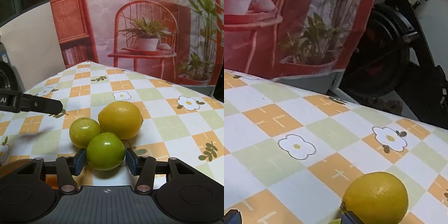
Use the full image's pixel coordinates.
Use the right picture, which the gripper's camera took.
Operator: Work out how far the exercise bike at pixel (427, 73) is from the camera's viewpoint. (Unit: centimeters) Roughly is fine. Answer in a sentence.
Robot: From where the picture was taken, the exercise bike at pixel (427, 73) is about 124 centimeters away.
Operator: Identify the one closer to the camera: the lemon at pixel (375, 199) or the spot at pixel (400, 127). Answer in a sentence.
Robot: Of the lemon at pixel (375, 199) and the spot at pixel (400, 127), the lower depth value goes to the lemon at pixel (375, 199).
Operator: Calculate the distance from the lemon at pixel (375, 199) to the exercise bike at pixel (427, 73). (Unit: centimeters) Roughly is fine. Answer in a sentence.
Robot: The exercise bike at pixel (427, 73) lies at a distance from the lemon at pixel (375, 199) of about 113 centimeters.
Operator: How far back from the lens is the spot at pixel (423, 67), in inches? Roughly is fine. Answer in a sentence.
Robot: The spot at pixel (423, 67) has a depth from the camera of 49 inches.
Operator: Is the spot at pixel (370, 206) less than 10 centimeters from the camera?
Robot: No
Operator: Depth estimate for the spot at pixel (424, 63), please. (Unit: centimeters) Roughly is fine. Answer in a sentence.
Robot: The distance from the camera to the spot at pixel (424, 63) is 125 centimeters.
